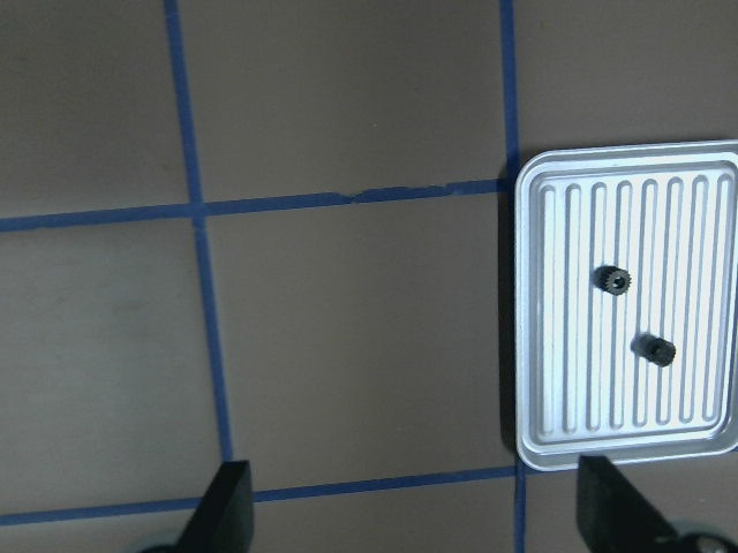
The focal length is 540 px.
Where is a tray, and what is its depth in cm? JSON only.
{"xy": [644, 212], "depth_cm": 41.9}
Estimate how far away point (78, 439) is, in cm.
43.4
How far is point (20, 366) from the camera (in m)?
0.420
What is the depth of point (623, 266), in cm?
42.7
